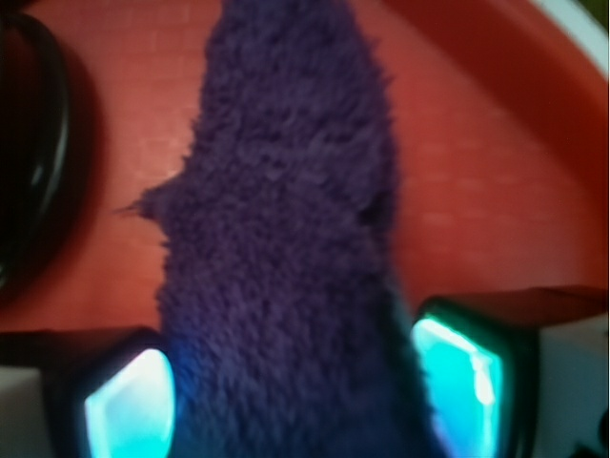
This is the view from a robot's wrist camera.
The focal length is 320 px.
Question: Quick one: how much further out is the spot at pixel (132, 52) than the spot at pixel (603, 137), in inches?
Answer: 0.9 inches.

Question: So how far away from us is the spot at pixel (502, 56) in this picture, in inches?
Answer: 2.8 inches.

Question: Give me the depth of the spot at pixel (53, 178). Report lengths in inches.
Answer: 2.8 inches.

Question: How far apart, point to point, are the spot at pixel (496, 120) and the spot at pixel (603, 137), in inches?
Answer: 1.0 inches.

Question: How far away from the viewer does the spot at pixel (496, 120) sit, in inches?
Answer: 3.1 inches.

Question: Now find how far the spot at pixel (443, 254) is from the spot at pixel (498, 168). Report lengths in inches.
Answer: 1.1 inches.

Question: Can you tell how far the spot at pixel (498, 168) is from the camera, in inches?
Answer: 3.0 inches.

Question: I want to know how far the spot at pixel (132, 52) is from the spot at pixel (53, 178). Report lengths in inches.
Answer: 1.7 inches.

